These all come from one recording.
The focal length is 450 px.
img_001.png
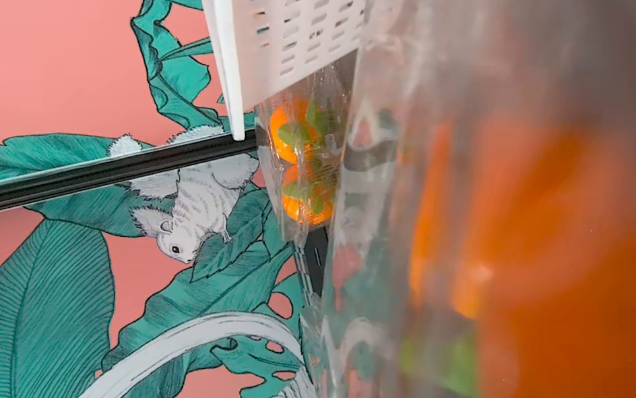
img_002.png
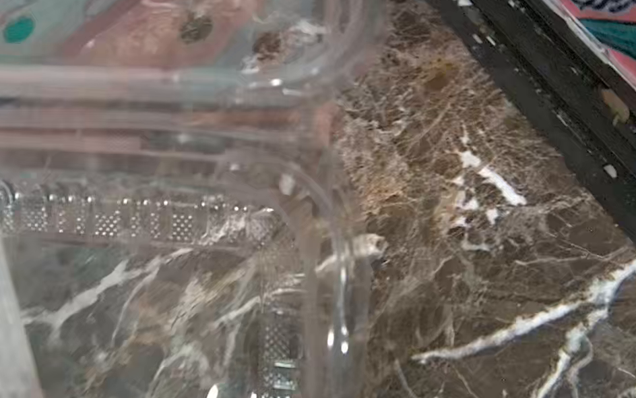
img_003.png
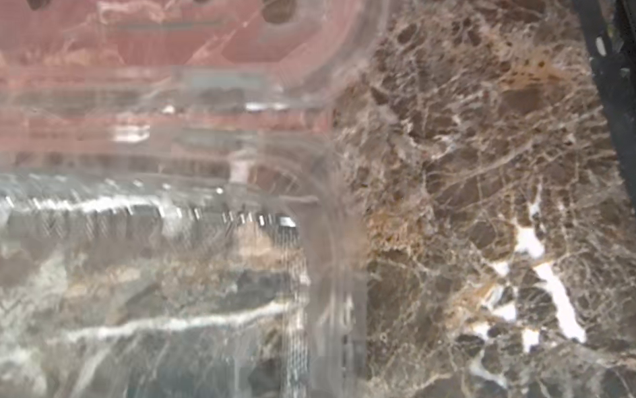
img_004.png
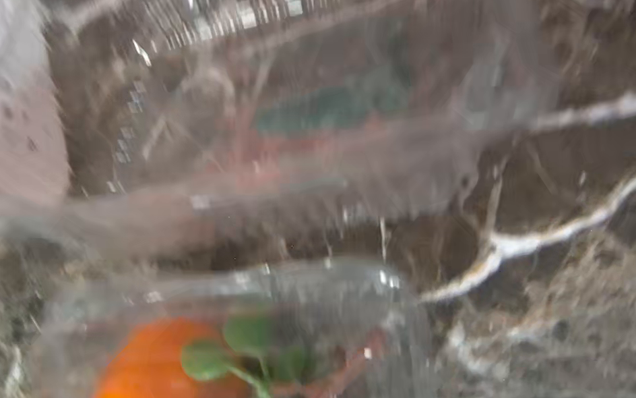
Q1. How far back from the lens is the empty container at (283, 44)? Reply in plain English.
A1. Somewhere near 20.7 cm.

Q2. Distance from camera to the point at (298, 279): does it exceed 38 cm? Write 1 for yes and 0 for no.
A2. 0

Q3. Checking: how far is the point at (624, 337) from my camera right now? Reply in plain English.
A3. That's 17.2 cm.

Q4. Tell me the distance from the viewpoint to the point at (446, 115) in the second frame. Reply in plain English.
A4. Maybe 25.0 cm.

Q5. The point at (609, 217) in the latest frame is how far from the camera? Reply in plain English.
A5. I'd estimate 17.4 cm.

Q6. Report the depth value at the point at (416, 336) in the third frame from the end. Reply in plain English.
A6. Roughly 23.1 cm from the viewpoint.

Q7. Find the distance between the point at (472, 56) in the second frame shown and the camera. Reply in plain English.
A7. Its depth is about 25.8 cm.

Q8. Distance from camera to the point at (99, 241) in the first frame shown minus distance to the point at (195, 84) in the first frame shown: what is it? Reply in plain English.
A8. The gap is 10.6 cm.

